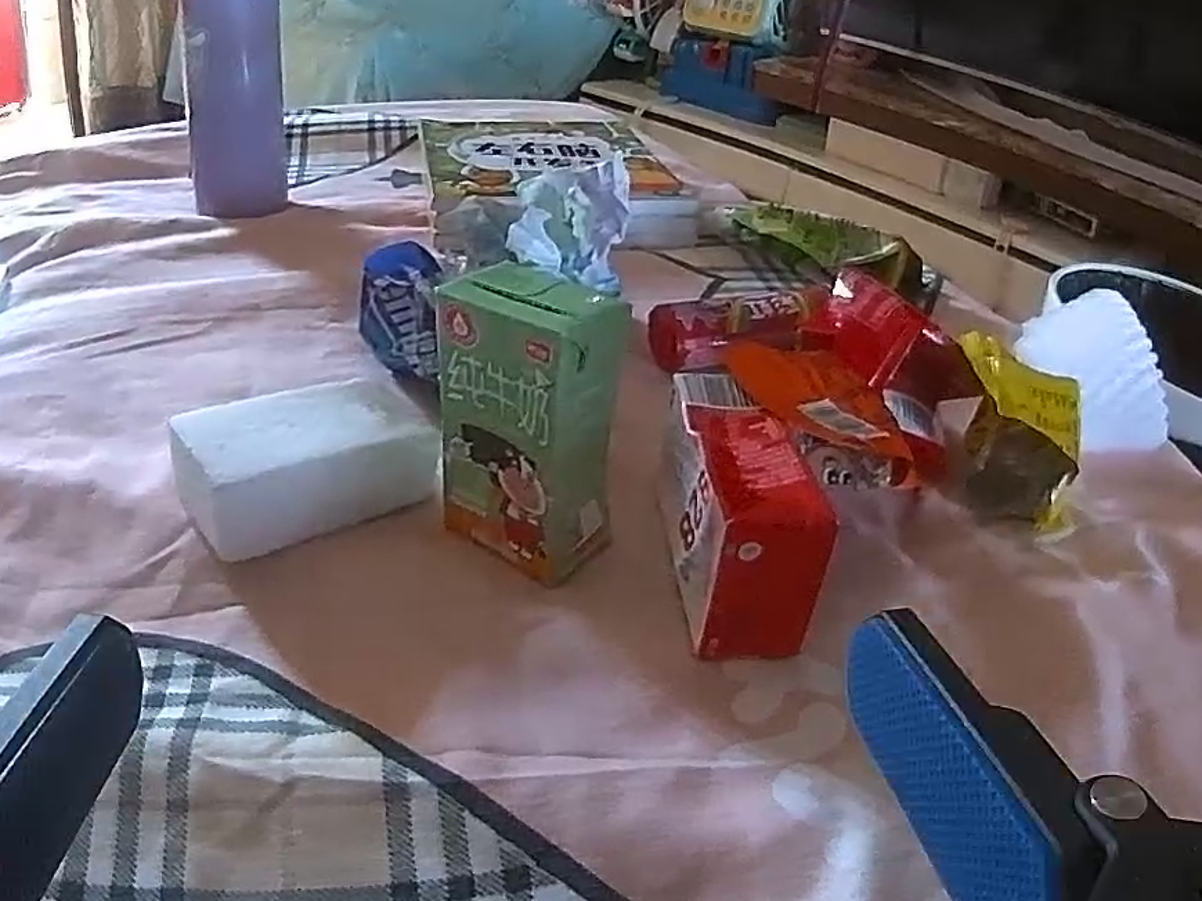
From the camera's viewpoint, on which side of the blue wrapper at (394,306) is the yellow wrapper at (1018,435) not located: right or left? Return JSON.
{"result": "left"}
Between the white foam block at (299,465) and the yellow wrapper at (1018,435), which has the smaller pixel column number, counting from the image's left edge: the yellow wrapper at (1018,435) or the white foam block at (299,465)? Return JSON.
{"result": "the white foam block"}
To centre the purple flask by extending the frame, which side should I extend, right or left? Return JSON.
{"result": "left"}
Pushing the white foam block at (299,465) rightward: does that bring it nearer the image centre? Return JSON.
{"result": "yes"}
